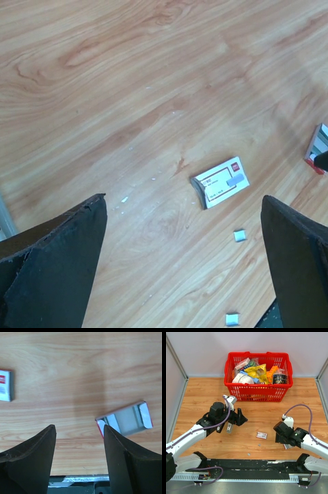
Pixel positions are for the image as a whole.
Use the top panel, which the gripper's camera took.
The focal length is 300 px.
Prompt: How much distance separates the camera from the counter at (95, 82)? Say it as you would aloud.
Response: thirty-one centimetres

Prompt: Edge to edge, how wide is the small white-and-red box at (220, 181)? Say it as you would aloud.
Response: four centimetres

